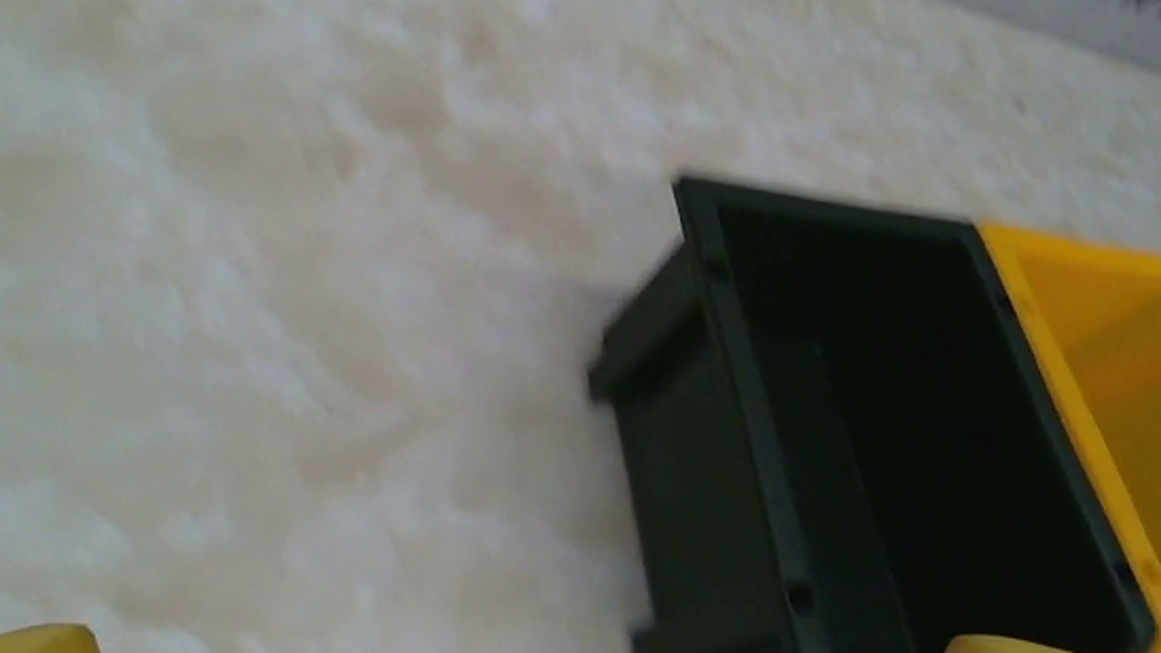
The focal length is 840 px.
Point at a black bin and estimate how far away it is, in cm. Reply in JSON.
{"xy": [863, 490], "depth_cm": 31.3}
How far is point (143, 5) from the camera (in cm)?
30.7
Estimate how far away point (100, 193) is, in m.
0.265
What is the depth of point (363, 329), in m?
0.275
